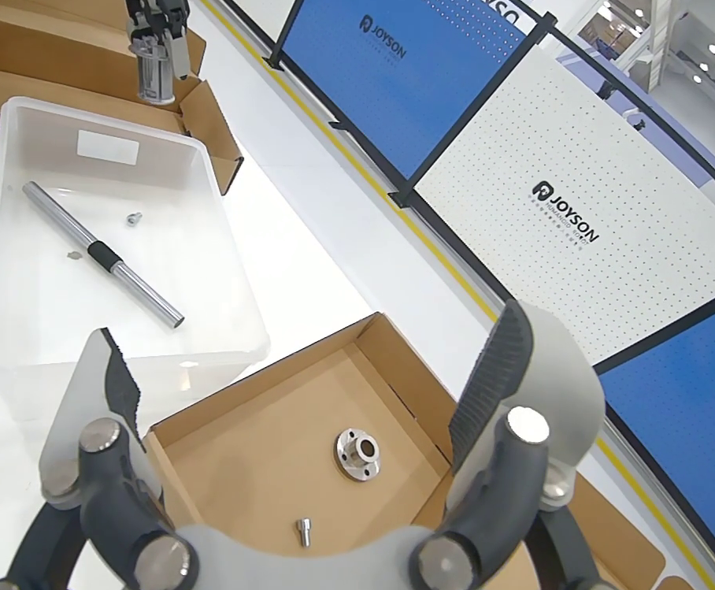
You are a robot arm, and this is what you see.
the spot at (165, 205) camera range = 0.45 m.
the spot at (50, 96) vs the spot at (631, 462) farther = The spot at (631, 462).
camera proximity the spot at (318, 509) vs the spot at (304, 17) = The spot at (318, 509).
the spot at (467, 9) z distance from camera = 1.14 m.
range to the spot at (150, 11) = 0.35 m.
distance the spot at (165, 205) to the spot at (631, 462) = 2.10 m.
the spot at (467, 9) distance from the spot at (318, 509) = 1.40 m.
